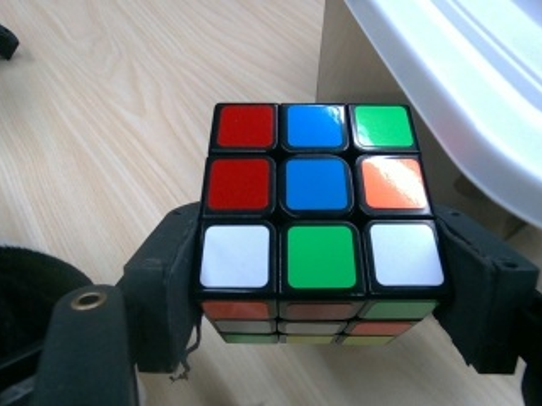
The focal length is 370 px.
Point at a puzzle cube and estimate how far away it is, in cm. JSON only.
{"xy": [322, 274], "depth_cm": 7.0}
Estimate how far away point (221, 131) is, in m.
0.085
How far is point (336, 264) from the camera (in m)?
0.071
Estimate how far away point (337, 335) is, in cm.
9.7
